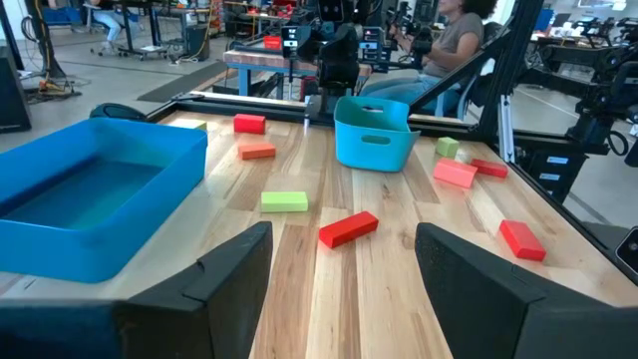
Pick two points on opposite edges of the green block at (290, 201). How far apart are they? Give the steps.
Real size ~ 6.0 cm
Edges: (261, 201), (307, 201)
Size in the image = 307 - 261 = 46 px
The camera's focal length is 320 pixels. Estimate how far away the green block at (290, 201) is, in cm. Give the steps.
Distance from the camera = focal length * real size / size in the image = 320 * 6.0 / 46 = 41.7 cm
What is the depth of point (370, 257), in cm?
36.2
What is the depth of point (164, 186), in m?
0.366
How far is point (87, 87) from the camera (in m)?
3.516
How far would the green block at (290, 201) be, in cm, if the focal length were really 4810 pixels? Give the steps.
Distance from the camera = focal length * real size / size in the image = 4810 * 6.0 / 46 = 627.4 cm
